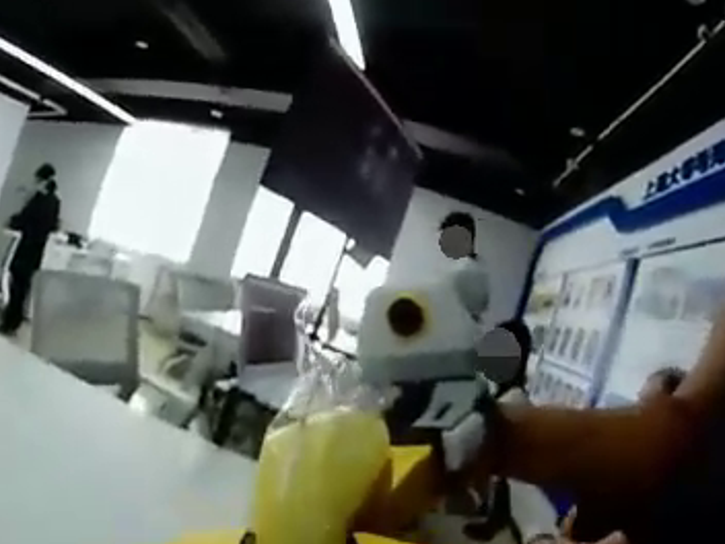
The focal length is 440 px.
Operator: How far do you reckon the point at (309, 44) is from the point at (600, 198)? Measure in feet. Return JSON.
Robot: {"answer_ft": 7.9}
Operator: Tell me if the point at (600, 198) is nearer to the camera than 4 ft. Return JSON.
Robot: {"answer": false}
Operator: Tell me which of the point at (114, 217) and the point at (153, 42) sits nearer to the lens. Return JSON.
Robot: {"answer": "point at (153, 42)"}
